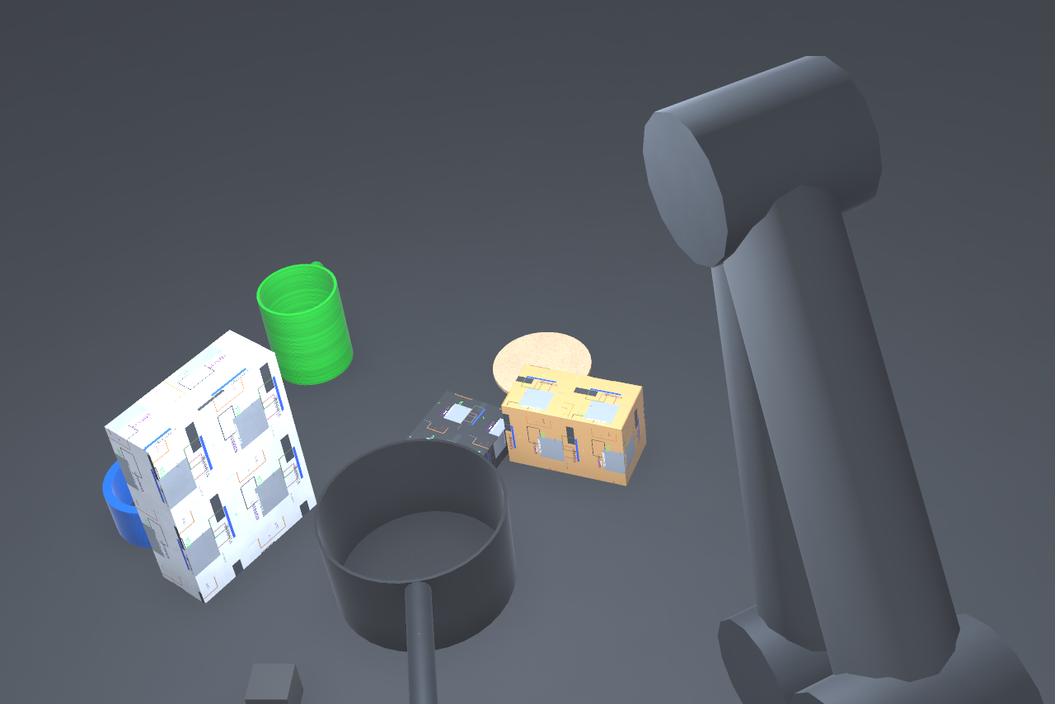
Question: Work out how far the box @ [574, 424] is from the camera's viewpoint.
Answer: about 1.45 m

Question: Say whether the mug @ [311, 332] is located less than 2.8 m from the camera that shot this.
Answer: yep

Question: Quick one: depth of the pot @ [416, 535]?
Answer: about 1.45 m

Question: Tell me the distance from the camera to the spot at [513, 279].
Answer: about 1.73 m

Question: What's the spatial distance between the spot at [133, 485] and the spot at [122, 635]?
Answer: about 0.15 m

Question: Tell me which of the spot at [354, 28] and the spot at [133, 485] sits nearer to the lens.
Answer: the spot at [133, 485]

